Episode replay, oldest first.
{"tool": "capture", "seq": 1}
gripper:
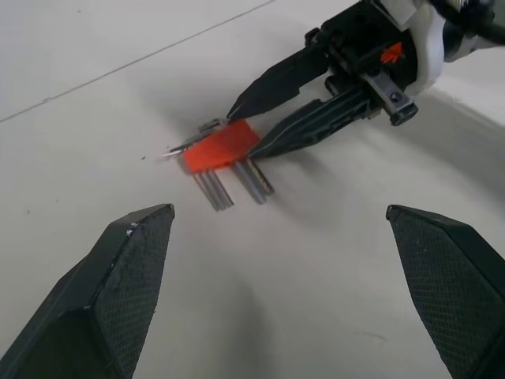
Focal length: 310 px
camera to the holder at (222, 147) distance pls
Around 20.5 cm.
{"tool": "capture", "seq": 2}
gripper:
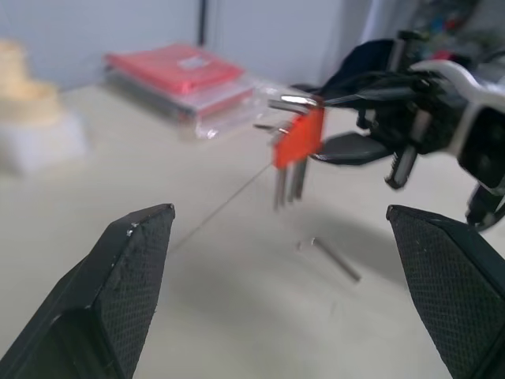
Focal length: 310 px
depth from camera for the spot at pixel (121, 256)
Close to 6.5 cm.
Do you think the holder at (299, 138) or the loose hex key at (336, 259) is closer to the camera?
The holder is closer to the camera.
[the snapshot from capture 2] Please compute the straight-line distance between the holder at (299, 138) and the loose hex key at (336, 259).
The distance is about 21.7 cm.
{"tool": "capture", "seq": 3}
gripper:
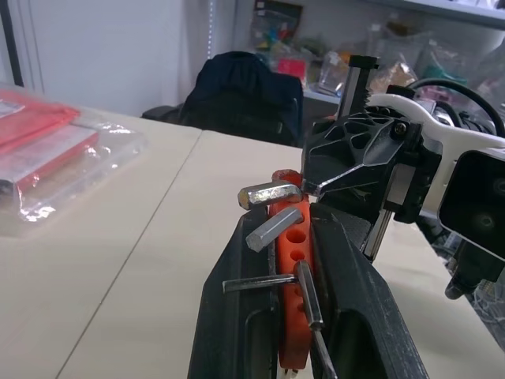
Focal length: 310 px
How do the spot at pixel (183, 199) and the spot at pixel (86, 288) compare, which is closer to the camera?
the spot at pixel (86, 288)
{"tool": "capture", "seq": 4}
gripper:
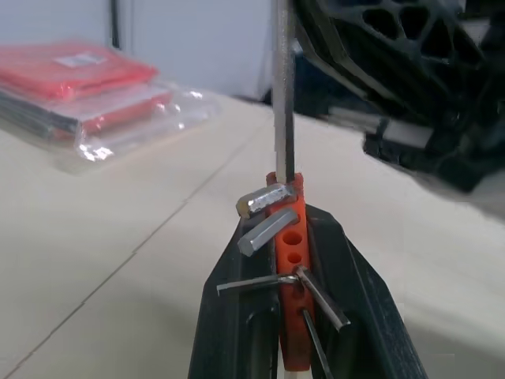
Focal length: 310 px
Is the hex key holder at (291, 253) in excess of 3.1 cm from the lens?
yep
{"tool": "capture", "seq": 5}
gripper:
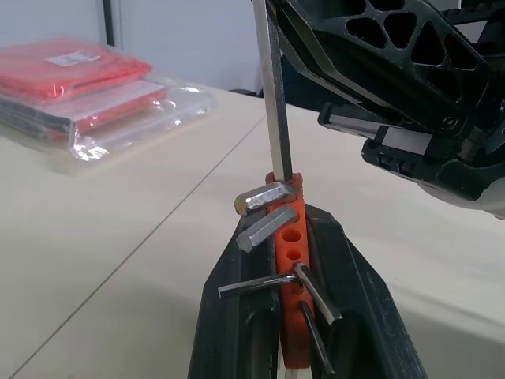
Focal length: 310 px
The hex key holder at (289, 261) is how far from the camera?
It's about 6.8 cm away.
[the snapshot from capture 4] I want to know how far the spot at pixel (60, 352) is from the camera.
Close to 16.6 cm.
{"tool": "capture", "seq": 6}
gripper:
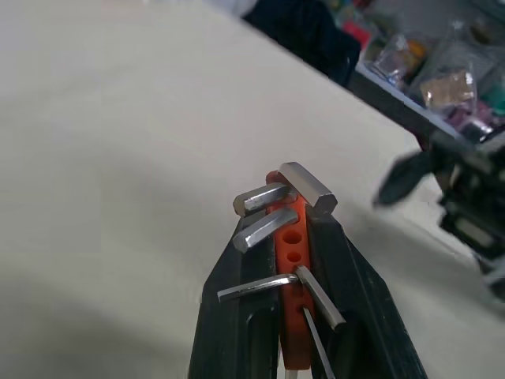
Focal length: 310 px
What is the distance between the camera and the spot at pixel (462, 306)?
Maybe 25.0 cm.
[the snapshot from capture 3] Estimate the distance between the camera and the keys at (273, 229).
6.9 cm or so.
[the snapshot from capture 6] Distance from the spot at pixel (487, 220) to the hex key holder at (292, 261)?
Approximately 15.6 cm.
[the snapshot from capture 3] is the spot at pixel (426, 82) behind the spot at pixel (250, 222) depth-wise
yep
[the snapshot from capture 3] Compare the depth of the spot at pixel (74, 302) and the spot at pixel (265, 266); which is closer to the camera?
The spot at pixel (265, 266) is the nearer one.
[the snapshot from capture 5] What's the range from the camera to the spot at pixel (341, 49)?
6.9 cm, roughly.
